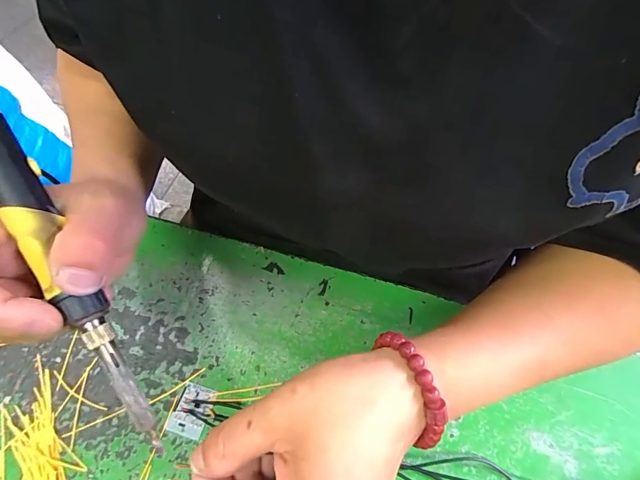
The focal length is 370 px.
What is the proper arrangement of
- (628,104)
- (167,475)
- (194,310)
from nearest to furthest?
(628,104), (167,475), (194,310)

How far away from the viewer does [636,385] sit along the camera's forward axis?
10.84 inches

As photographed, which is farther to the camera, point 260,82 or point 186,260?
point 186,260

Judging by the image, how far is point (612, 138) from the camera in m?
0.137

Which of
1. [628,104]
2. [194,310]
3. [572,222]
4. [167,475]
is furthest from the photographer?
[194,310]

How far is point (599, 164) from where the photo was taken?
14.3 cm

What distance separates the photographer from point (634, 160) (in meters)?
0.137

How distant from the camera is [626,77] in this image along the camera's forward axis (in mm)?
127

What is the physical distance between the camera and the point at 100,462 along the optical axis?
244mm

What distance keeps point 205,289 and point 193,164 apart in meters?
0.125

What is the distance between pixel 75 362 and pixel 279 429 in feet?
0.652

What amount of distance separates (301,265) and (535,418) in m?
0.207

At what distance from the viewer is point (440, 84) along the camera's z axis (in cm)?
14.5

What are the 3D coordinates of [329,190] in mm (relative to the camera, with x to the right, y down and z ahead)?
(5, -25, 185)

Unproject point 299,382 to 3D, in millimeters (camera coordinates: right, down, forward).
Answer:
(-10, 66, 171)

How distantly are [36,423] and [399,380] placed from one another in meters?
0.250

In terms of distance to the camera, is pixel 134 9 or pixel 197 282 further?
pixel 197 282

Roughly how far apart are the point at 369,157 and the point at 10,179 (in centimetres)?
15.2

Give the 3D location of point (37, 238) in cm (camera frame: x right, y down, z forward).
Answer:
(-11.7, -0.1, 15.5)

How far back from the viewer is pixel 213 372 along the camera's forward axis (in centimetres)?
27.3

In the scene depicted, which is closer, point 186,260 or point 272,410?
point 272,410

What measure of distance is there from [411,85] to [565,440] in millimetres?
262

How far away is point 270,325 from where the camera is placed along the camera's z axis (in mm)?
291
